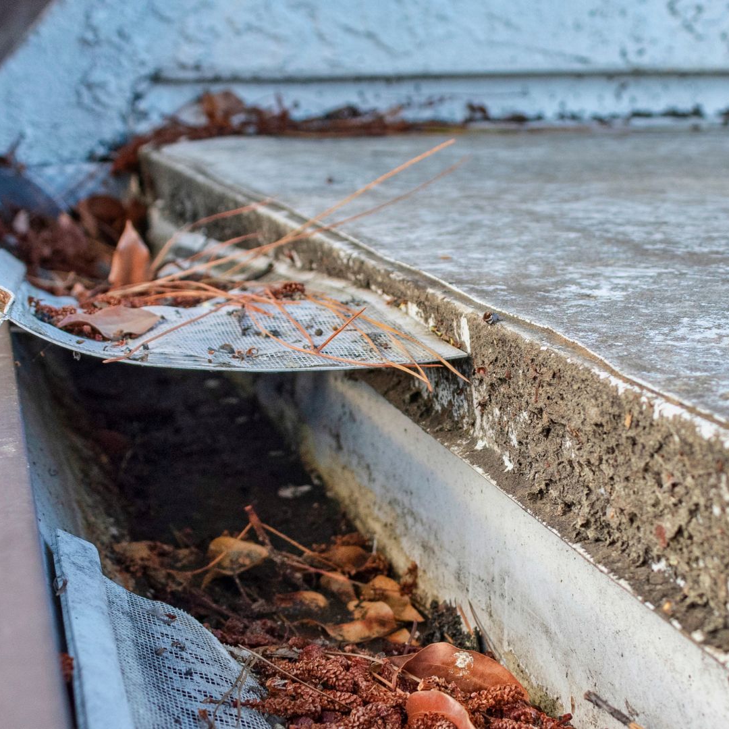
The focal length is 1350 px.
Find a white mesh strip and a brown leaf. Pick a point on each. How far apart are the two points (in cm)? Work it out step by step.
White mesh strip: at (231, 329), depth ≈ 35.9 cm
Brown leaf: at (457, 668), depth ≈ 31.1 cm
Difference across the image ≈ 9.6 cm
Depth difference = 35.9 - 31.1 = 4.8 cm
Total distance = √(difference across the image² + depth difference²) = √(9.6² + 4.8²) = 10.7 cm
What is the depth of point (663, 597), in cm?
26.3
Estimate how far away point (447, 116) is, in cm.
77.7
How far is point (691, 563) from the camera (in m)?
0.26
